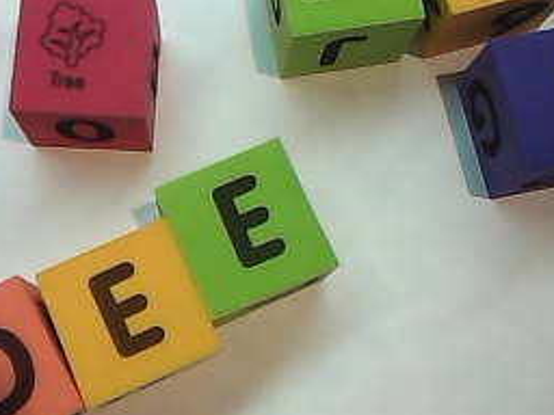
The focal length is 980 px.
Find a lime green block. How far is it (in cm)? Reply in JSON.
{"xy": [252, 234], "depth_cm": 34.3}
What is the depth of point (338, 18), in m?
0.36
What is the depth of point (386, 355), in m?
0.38
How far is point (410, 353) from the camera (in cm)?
38.1
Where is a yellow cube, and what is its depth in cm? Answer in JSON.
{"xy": [126, 308], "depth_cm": 33.8}
